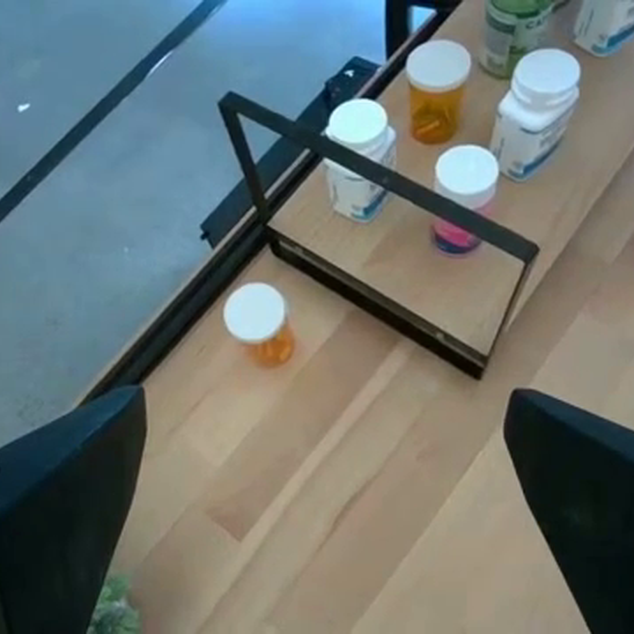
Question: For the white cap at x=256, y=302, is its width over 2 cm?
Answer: Yes.

